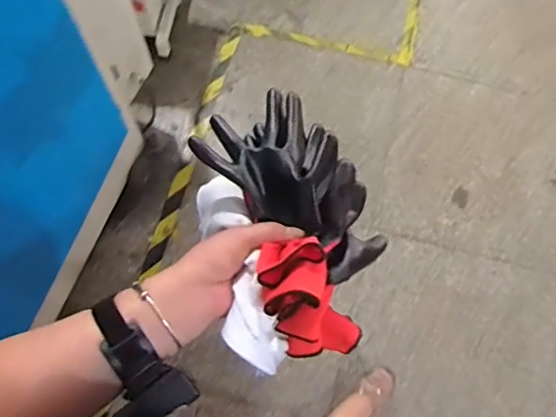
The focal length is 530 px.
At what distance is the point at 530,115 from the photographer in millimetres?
1724

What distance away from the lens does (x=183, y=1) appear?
1.842 m

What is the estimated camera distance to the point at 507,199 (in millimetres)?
1635

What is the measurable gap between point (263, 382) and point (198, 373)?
0.582 ft

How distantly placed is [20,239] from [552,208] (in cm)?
147.3

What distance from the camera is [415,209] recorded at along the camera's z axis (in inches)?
63.31

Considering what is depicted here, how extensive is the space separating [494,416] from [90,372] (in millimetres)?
1263

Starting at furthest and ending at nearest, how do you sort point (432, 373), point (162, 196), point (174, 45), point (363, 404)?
point (174, 45) → point (162, 196) → point (432, 373) → point (363, 404)

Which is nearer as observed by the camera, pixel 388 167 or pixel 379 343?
pixel 379 343

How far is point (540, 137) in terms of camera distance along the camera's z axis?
1703 mm

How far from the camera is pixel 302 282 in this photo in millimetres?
453

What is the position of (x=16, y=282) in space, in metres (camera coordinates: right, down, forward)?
(-0.531, 0.150, 1.078)

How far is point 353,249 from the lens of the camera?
50.7 centimetres

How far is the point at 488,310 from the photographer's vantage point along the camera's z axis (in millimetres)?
1514

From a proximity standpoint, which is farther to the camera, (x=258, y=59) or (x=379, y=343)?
(x=258, y=59)

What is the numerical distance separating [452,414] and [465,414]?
0.034 metres

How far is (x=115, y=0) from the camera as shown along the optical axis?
1.206 metres

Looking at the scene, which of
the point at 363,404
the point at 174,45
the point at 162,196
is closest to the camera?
the point at 363,404

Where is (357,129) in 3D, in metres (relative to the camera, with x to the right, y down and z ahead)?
(0.246, -0.245, 1.644)

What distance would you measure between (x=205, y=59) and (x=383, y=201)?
75.6 cm

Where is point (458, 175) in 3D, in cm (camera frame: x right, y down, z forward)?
(56.4, -10.4, 165.9)

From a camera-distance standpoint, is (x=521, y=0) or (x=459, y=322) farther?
(x=521, y=0)

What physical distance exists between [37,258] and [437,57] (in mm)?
1394
